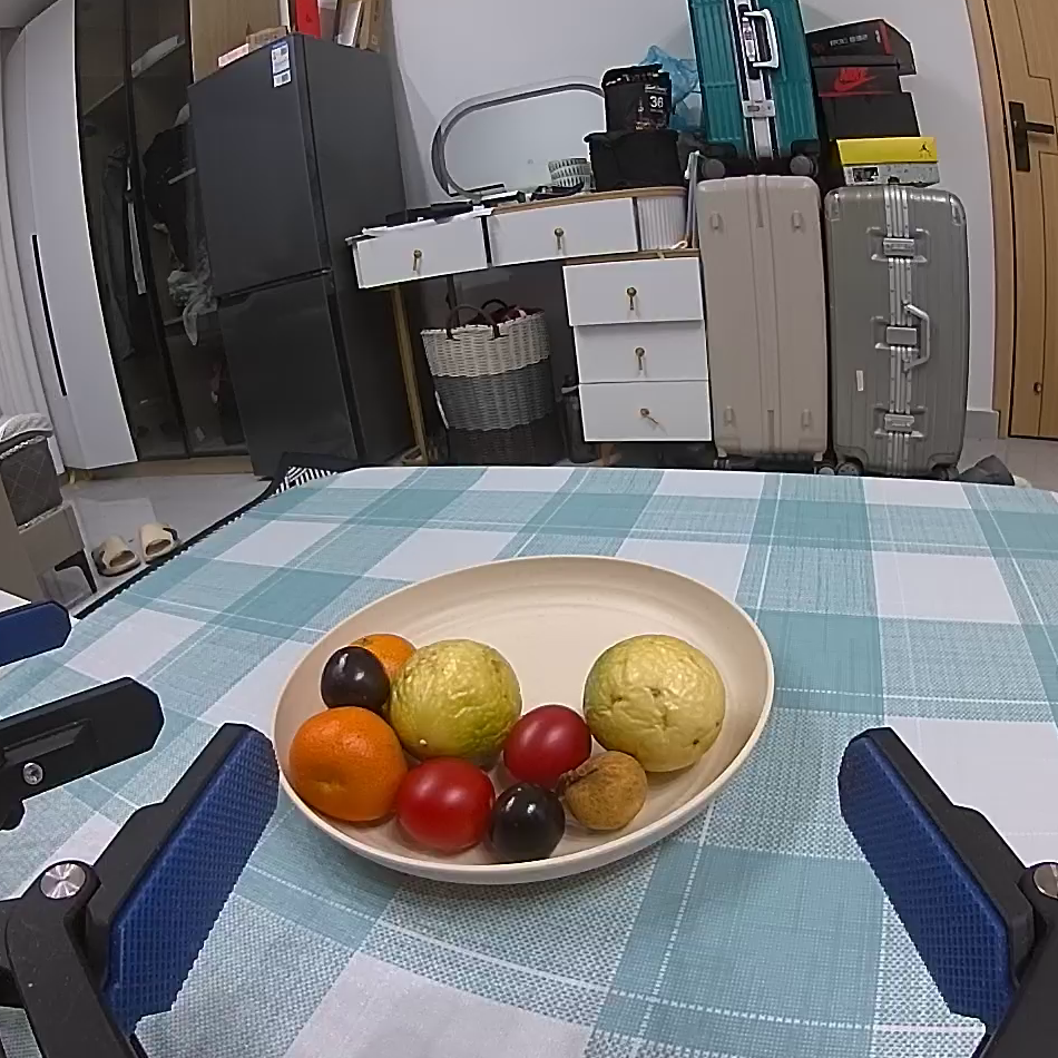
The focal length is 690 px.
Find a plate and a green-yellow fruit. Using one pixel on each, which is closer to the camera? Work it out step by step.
Plate: at (548, 613), depth ≈ 35.5 cm
Green-yellow fruit: at (653, 698), depth ≈ 22.3 cm
Depths: 22.3 < 35.5
Closer to the camera: green-yellow fruit
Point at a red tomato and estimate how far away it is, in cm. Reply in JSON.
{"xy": [443, 799], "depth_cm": 21.2}
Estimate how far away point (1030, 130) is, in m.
1.55
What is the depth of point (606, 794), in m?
0.21
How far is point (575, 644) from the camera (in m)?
0.33
